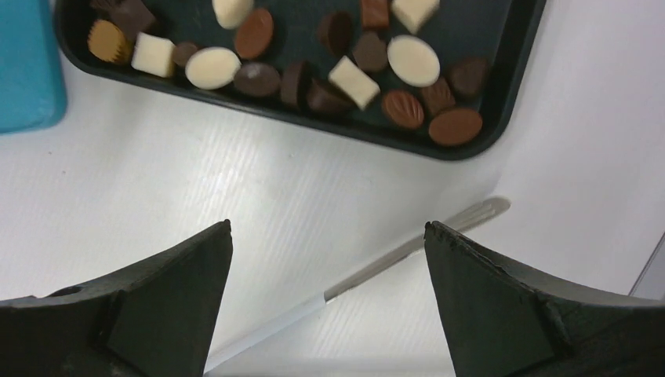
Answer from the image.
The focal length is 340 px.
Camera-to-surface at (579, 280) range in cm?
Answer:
25.3 cm
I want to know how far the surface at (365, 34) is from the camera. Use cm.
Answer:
23.8 cm
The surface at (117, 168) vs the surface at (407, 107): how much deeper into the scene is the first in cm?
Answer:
4.6 cm
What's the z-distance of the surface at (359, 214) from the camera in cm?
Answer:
26.7 cm
